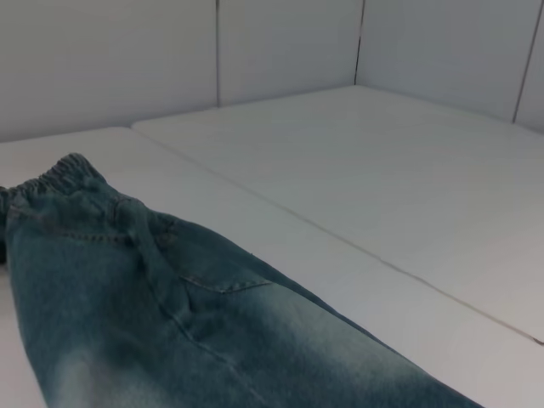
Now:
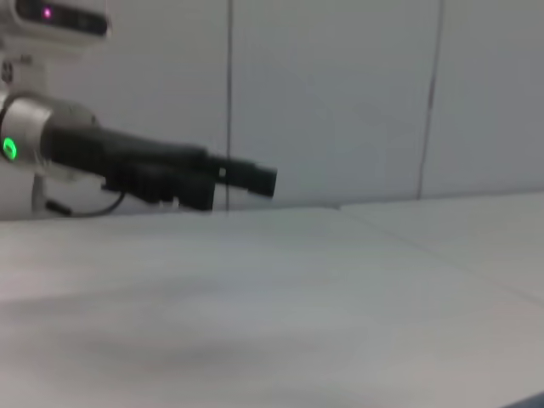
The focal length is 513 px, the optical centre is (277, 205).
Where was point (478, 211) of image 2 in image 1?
[270, 114]
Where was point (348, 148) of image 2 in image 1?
[128, 57]
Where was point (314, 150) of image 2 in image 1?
[87, 62]
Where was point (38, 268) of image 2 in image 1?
out of view
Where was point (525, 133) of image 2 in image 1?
[314, 29]
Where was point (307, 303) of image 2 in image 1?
hidden
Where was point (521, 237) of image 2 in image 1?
[300, 141]
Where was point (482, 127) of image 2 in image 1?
[271, 26]
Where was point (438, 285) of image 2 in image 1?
[204, 209]
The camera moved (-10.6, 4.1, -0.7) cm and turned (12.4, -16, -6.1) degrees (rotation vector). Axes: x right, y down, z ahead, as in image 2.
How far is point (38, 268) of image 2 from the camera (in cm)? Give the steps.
Match in image 1: out of view, so can't triangulate
Depth by eye ≈ 57.2 cm
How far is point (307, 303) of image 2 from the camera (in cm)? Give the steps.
Match in image 1: hidden, so can't triangulate
Depth by eye ≈ 50.7 cm
